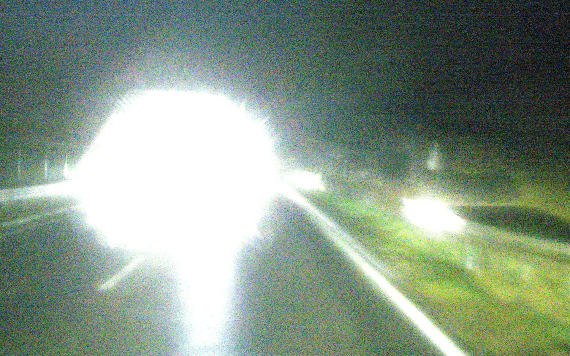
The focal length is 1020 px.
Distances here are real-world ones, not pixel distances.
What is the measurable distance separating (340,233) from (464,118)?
5.51 metres

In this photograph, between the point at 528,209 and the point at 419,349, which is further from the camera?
the point at 528,209

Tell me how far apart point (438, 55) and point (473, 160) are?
23815 mm

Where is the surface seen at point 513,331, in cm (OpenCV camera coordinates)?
(203, 138, 895)

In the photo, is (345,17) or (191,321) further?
(345,17)

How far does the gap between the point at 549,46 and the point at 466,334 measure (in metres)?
19.5

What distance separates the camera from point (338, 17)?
135ft

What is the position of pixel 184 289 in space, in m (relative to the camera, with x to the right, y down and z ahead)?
(-1.20, 1.38, 12.32)

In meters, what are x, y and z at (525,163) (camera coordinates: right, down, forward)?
(4.13, -0.18, 17.36)

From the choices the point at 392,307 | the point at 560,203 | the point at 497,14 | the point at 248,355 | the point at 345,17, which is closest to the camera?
the point at 248,355

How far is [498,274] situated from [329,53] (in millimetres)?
56469

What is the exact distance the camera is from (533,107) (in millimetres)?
23572

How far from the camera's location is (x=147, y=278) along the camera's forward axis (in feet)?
42.8

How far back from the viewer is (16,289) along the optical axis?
39.0 ft

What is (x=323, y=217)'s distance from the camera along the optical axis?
1071 inches

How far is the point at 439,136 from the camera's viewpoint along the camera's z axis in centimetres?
1898

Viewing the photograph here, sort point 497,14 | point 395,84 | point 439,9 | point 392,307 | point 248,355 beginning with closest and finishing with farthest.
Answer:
point 248,355 < point 392,307 < point 497,14 < point 439,9 < point 395,84

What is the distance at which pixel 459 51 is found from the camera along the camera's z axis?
38136 millimetres

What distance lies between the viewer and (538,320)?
383 inches

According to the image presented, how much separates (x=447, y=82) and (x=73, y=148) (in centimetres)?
1506

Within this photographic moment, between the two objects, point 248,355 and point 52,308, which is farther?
point 52,308

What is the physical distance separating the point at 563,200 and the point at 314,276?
486 centimetres

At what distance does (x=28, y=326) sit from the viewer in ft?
30.9
